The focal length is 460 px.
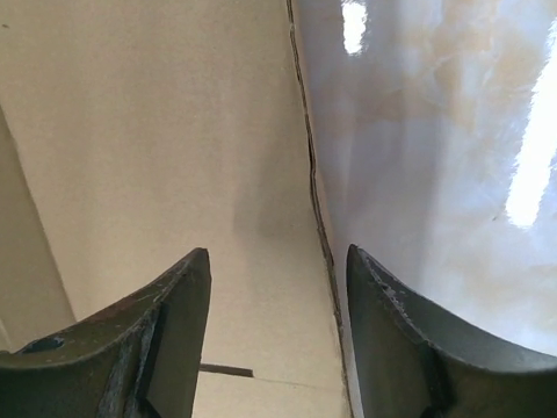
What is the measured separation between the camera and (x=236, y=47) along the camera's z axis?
148 mm

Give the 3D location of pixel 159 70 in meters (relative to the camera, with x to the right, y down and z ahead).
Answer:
(-0.042, -0.049, 0.159)

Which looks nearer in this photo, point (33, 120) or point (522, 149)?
point (522, 149)

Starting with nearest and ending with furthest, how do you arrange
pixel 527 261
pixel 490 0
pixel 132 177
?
pixel 490 0
pixel 527 261
pixel 132 177

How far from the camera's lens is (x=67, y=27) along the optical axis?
0.163 m

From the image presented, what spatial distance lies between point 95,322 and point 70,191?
0.122 meters

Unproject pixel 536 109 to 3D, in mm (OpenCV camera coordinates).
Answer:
(75, -29, 128)

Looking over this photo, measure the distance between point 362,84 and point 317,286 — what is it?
0.255 ft

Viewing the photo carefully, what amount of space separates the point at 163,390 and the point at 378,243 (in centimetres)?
9.5

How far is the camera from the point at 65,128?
182mm

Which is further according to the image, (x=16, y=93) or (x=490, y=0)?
(x=16, y=93)

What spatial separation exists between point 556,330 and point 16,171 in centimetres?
21.7

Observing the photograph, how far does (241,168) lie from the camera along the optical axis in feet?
0.542

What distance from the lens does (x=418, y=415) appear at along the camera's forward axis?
7.0 cm

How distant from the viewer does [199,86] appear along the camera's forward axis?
0.157 meters

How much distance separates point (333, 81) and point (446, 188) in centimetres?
5.0

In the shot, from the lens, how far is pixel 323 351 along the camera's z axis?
0.187 m

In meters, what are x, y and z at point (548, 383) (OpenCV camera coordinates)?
(0.025, 0.016, 0.042)

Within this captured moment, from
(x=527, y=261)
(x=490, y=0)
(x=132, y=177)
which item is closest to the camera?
(x=490, y=0)

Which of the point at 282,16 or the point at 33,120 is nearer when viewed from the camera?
the point at 282,16

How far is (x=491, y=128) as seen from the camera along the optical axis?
0.134m

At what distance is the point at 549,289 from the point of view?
14.8cm

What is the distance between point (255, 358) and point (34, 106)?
0.139 m
